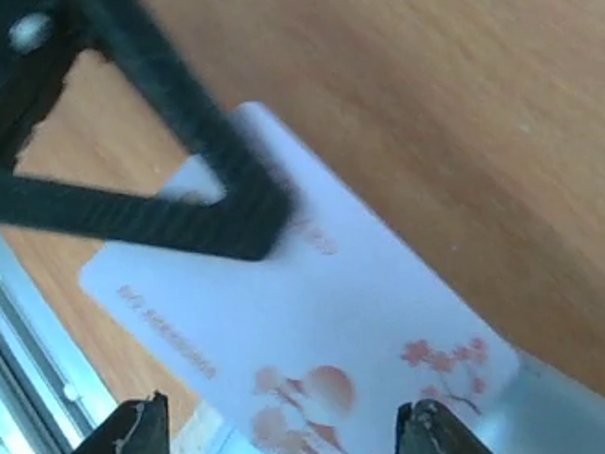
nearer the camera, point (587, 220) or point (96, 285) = Point (96, 285)
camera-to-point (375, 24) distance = 33.3 centimetres
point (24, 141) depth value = 15.4 centimetres
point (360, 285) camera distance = 16.0 centimetres
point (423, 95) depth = 31.8 centimetres
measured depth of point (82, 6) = 13.1 centimetres
